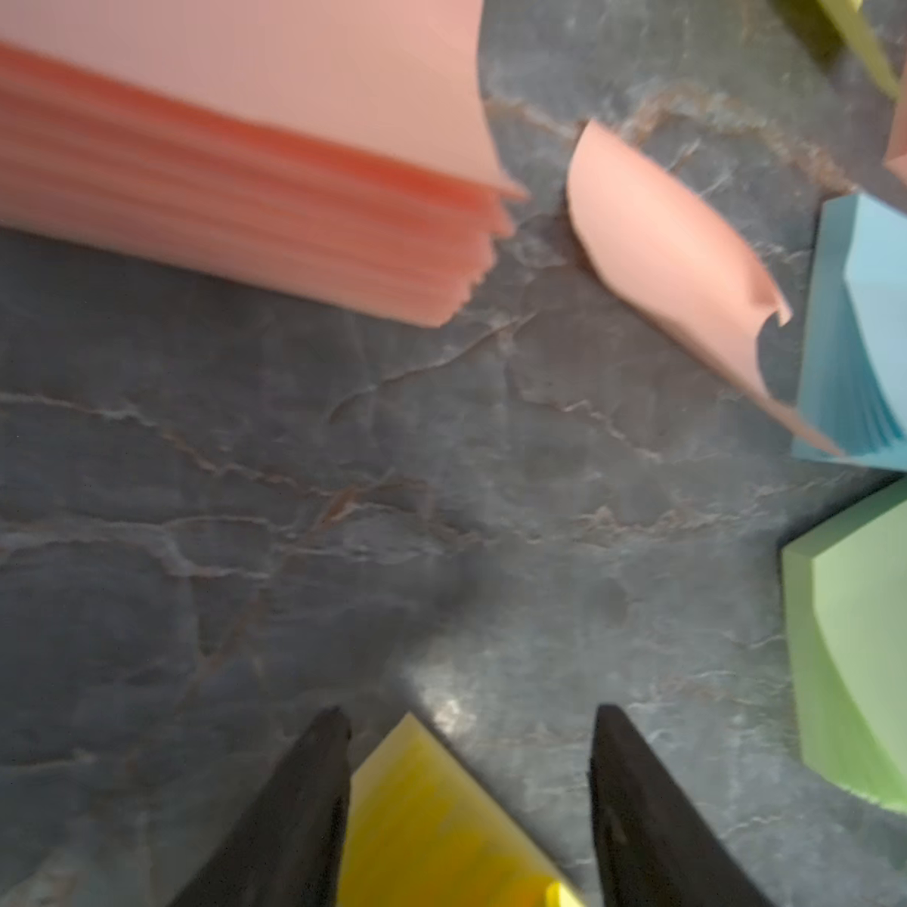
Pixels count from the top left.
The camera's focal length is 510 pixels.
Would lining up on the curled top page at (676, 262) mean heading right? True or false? true
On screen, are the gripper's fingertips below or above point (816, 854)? above
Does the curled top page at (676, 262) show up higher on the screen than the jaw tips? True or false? true
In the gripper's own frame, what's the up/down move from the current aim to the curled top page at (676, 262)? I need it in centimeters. up by 6.8 cm
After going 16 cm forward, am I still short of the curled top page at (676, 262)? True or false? false
